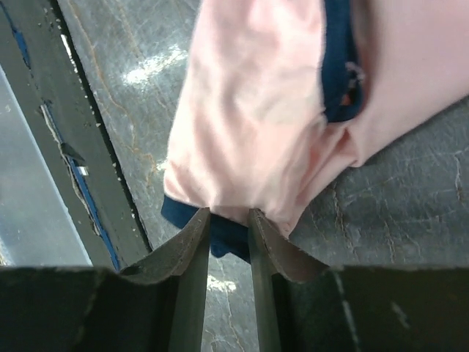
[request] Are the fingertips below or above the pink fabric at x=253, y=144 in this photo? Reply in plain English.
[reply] The fingertips appear below the pink fabric at x=253, y=144 in the photo.
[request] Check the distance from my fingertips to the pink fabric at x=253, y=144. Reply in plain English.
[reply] About 0.043 meters.
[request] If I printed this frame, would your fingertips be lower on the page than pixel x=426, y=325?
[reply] No.
